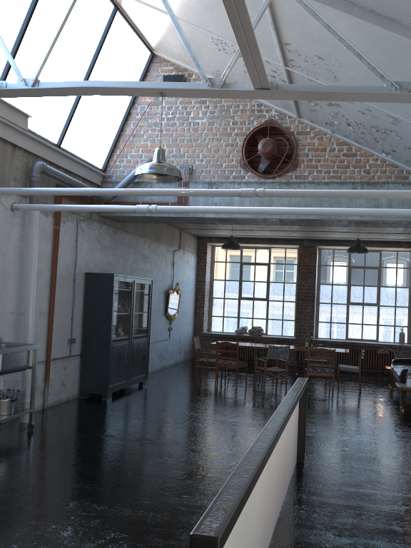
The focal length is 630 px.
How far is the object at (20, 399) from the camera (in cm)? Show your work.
Edge pixels: (20, 388), (20, 412)
Physical size: about 31.8 cm
Size in the image = 412 - 388 = 24 px
Distance = focal length * physical size / size in the image = 630 * 31.8 / 24 = 834.8 cm
